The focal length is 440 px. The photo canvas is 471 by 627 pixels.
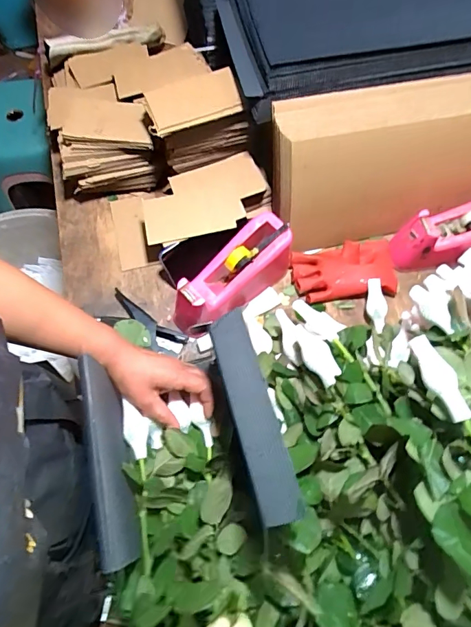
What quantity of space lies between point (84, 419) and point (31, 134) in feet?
3.574

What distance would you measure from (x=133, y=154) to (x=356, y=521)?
2.009ft

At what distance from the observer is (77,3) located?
102.0 cm

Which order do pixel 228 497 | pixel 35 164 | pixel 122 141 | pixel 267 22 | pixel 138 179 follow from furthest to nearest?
1. pixel 35 164
2. pixel 267 22
3. pixel 138 179
4. pixel 122 141
5. pixel 228 497

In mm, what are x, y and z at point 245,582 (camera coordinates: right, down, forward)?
(12, 313, 546)

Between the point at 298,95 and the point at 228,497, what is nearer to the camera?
the point at 228,497

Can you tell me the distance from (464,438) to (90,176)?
647 mm

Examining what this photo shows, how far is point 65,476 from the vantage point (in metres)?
0.434

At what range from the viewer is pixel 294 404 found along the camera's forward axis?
0.579 m

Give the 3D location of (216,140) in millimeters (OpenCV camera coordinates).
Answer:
(-31, -274, 671)

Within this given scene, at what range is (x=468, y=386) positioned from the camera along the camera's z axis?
45.9 cm

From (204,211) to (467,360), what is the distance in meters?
0.430

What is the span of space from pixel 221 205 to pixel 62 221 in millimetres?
285

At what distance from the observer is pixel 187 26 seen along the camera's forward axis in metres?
0.986

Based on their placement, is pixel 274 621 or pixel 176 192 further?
pixel 176 192

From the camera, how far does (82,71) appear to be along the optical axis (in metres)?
0.808

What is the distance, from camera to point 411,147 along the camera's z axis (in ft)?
2.002

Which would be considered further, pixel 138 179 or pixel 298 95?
pixel 138 179

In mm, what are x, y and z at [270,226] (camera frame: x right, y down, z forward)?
(52, -130, 645)

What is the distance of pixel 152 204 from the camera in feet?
2.332

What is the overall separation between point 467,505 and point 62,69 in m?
0.967

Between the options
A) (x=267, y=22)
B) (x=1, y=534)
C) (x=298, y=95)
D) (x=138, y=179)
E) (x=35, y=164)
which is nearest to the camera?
(x=1, y=534)

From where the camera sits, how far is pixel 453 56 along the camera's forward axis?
23.72 inches
